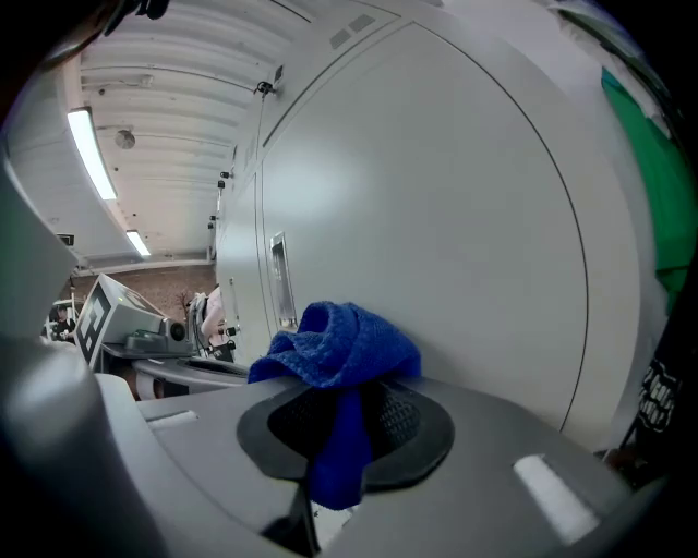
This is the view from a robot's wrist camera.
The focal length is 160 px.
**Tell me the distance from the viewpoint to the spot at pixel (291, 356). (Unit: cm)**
7.8 centimetres

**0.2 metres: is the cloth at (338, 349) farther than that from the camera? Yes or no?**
no

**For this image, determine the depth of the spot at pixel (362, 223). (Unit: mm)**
98 millimetres

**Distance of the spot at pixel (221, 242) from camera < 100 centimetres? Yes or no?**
yes

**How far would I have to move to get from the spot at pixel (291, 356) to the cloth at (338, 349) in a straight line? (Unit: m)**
0.026 metres

